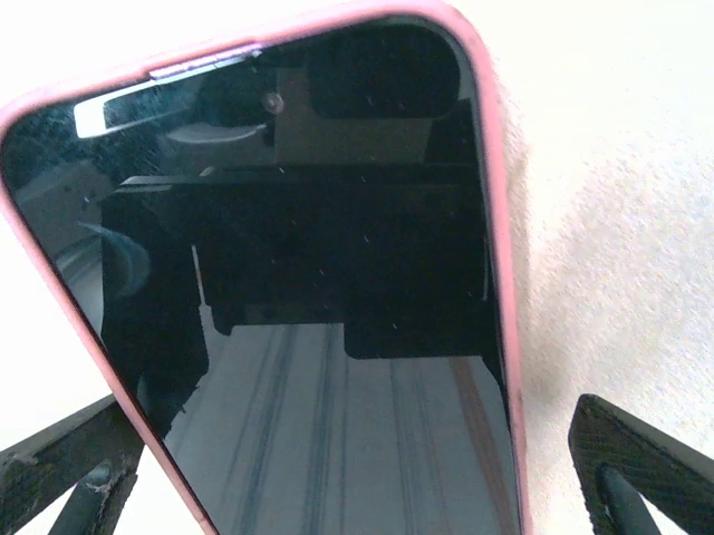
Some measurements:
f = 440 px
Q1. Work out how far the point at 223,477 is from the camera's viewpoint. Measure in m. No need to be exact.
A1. 0.09

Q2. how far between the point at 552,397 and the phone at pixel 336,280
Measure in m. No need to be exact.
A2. 0.06

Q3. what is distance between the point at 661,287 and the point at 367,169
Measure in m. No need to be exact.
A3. 0.06

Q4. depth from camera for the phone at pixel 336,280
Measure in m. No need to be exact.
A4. 0.07

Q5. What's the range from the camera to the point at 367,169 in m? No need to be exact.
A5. 0.07

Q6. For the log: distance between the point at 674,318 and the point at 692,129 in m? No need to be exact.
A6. 0.04

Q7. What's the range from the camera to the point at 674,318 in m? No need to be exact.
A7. 0.09

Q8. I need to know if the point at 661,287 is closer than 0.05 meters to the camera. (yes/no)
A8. no

